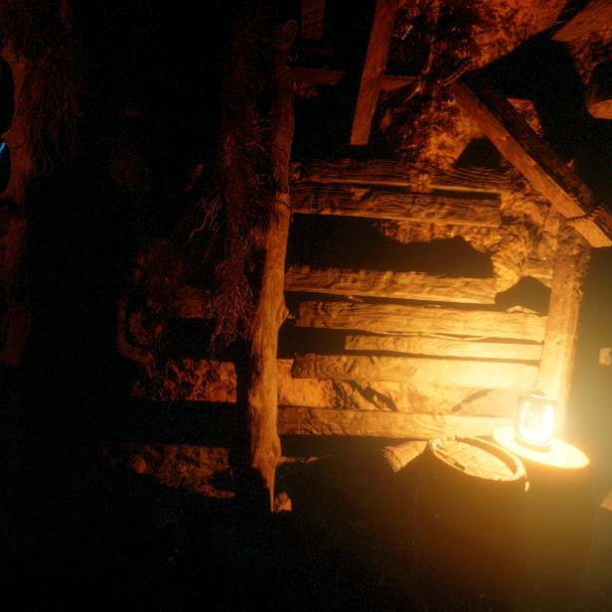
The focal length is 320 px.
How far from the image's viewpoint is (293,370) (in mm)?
2950

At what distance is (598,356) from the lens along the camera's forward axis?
306cm

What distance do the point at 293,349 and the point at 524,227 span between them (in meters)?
2.46

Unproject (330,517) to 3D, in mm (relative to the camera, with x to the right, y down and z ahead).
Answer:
(218, 1925, 2931)

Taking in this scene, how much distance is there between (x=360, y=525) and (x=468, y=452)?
119cm

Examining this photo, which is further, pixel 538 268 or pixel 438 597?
pixel 538 268

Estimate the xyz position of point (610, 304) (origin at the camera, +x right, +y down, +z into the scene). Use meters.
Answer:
(3.09, -0.02, 3.26)

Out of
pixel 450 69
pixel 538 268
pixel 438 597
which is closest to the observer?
pixel 438 597

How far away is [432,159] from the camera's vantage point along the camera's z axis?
2745 millimetres

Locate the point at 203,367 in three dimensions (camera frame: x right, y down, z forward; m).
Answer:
(-1.09, 0.64, 3.34)

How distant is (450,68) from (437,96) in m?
0.19

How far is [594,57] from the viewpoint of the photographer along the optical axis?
235 cm

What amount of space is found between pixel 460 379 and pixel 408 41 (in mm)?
2846

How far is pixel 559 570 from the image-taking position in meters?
2.17

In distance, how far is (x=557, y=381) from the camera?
109 inches

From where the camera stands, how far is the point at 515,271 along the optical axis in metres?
3.04

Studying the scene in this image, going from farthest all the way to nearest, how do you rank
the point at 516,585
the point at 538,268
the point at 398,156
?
the point at 538,268 > the point at 398,156 > the point at 516,585

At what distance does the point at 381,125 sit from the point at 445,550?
3.27 meters

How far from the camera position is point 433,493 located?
2163mm

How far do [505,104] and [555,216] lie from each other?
123 centimetres

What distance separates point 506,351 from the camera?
3019 mm

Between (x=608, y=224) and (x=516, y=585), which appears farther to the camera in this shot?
(x=608, y=224)

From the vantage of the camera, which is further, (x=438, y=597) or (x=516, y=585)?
(x=438, y=597)
